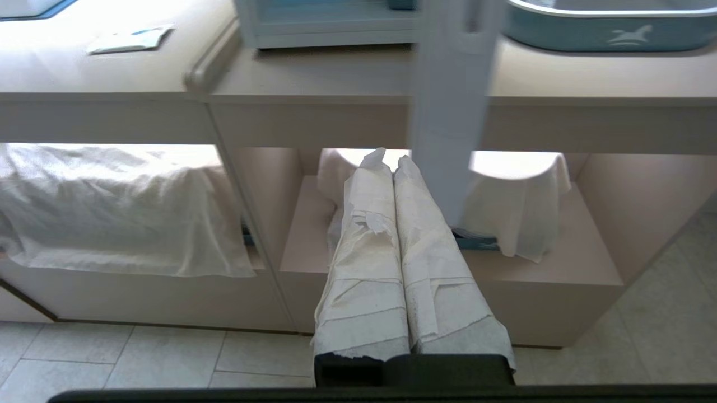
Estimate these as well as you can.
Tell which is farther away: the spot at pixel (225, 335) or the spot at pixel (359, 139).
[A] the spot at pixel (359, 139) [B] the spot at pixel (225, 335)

B

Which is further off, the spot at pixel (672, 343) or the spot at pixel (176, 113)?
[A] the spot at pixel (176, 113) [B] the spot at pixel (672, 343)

B

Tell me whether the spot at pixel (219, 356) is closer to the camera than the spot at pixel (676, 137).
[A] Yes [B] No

B

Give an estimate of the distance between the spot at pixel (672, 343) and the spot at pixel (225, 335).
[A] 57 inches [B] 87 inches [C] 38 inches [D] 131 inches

A

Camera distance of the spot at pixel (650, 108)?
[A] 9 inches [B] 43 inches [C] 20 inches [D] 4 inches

C

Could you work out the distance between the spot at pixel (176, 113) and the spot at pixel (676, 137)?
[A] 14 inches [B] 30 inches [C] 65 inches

B

